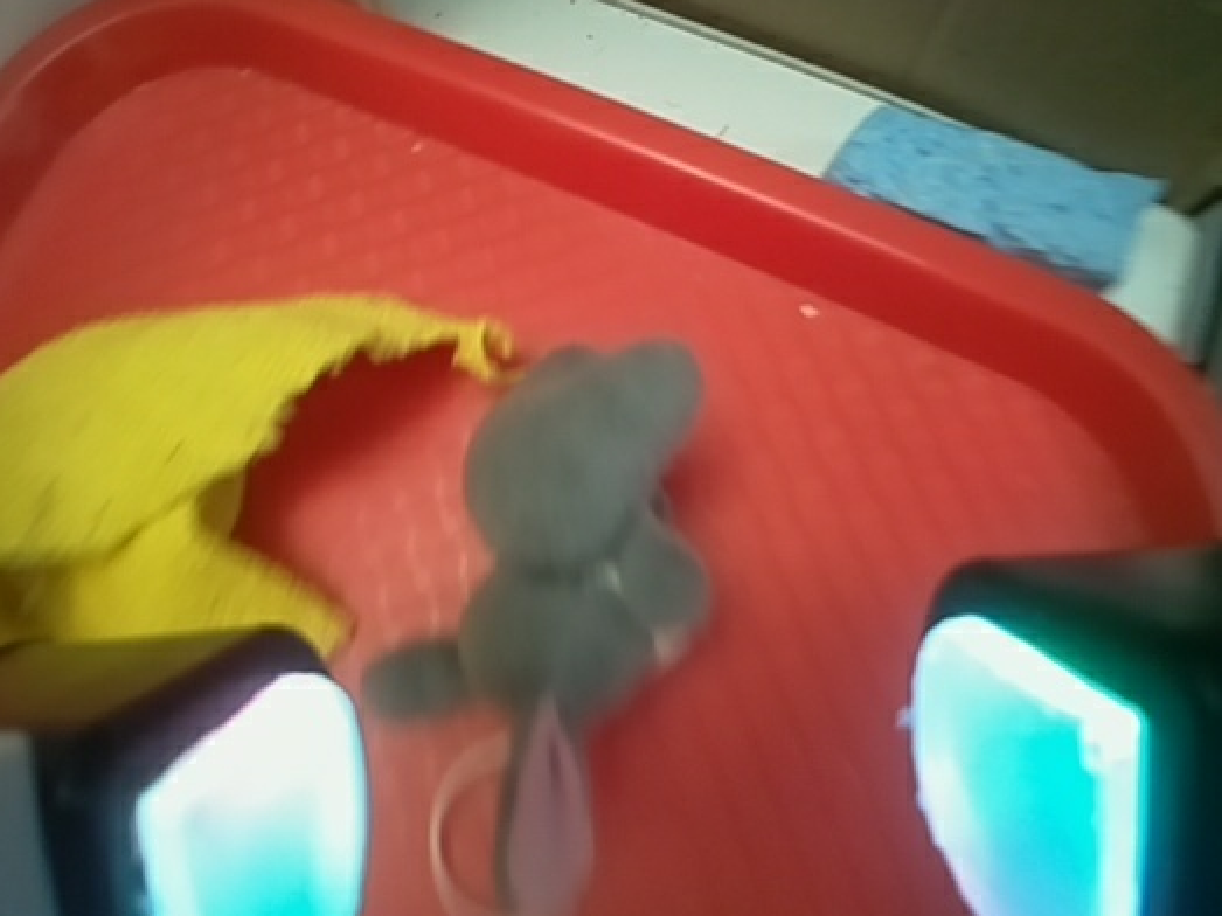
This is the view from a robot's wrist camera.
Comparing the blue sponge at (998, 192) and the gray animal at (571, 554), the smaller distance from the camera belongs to the gray animal.
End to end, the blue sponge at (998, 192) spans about 6.3 centimeters.
